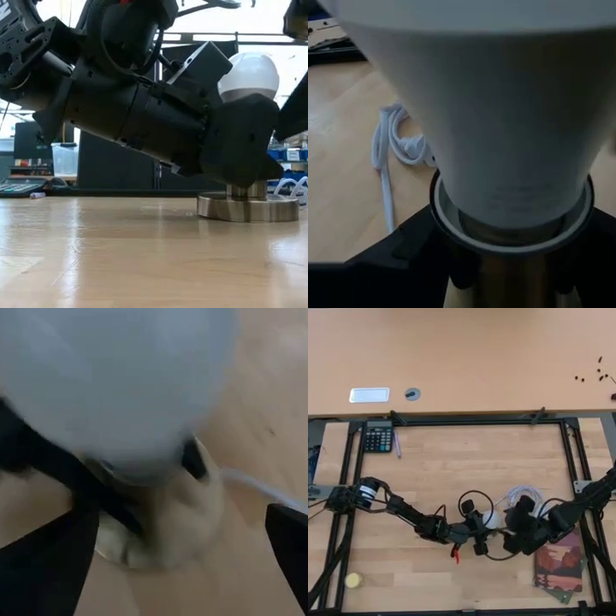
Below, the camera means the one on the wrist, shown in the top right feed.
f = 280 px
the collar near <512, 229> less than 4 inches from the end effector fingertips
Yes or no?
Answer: yes
